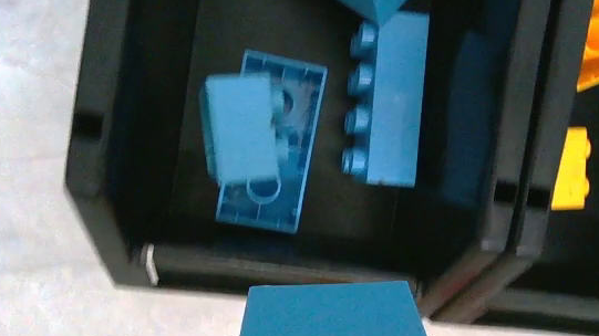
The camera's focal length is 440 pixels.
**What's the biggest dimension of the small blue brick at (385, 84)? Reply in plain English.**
The longest measurement of the small blue brick at (385, 84) is around 2.4 in.

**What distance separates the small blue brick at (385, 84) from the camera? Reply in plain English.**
The small blue brick at (385, 84) sits 6.4 in from the camera.

